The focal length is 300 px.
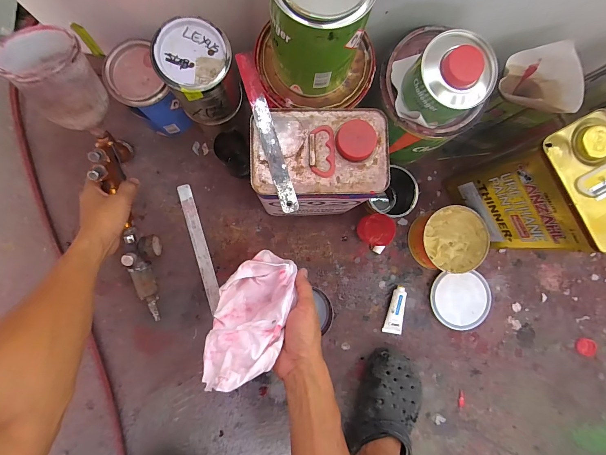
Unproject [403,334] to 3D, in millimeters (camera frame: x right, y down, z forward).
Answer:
(202, 216, 606)

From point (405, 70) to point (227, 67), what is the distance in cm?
25.7

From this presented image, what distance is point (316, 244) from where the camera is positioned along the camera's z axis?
0.603 metres

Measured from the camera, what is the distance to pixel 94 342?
1.851 feet

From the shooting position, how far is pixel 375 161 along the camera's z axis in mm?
370

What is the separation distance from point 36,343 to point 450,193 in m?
0.682

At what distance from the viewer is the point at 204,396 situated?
57.0cm

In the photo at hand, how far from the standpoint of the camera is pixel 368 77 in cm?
41.9

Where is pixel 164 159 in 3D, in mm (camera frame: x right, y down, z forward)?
(-274, -134, 595)

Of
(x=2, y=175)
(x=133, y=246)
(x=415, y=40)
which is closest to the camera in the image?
(x=415, y=40)

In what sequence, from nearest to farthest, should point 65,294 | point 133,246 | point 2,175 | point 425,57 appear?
1. point 65,294
2. point 425,57
3. point 133,246
4. point 2,175

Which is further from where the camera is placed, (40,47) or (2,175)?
(2,175)

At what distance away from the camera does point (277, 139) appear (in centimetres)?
36.2

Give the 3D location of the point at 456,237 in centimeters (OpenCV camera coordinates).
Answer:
(30.1, 1.9, 58.9)

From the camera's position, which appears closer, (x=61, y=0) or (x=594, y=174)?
(x=594, y=174)

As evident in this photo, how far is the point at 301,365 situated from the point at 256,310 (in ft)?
0.328

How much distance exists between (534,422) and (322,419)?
54.7 centimetres

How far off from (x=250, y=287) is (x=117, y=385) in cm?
36.2

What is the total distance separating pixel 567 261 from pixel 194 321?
79.8 centimetres

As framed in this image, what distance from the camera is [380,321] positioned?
0.601 metres

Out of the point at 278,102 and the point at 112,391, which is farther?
the point at 112,391

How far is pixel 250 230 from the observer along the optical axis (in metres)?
0.600

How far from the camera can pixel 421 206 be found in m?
0.633
